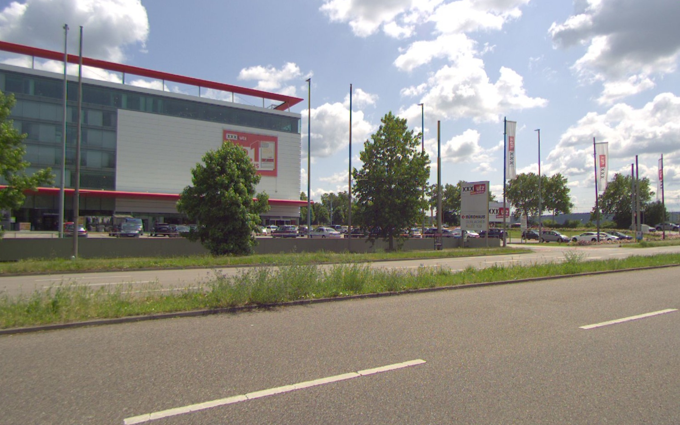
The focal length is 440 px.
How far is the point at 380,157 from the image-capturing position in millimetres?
32530

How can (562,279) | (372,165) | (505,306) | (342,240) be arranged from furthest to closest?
(342,240) > (372,165) > (562,279) > (505,306)

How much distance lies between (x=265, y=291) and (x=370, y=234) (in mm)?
26566

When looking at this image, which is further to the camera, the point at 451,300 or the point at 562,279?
the point at 562,279

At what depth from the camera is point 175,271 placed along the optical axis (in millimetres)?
16572

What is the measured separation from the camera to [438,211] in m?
34.5

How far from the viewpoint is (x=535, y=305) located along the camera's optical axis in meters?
7.82

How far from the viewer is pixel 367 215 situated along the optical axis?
107 ft

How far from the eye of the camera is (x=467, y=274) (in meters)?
10.8

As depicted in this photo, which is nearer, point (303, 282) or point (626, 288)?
point (303, 282)

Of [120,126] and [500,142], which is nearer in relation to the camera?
[500,142]

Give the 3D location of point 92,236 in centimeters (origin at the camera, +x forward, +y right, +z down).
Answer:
(2821, -1564, 146)

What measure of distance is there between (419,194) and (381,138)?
17.1 ft

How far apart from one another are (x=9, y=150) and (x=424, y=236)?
3300 cm

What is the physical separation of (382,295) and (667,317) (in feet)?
15.3

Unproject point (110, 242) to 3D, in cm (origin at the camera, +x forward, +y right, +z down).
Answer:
(2874, -1479, 189)

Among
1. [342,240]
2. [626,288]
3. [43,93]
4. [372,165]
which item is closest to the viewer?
[626,288]

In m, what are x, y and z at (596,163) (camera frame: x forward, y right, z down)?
(48.54, 28.30, -5.15)

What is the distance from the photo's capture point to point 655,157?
2285 inches

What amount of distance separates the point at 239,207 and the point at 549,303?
2030 cm

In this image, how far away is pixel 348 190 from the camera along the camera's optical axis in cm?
3083

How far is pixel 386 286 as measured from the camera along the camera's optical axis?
9.20 meters

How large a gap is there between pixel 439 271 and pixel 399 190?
20714 millimetres
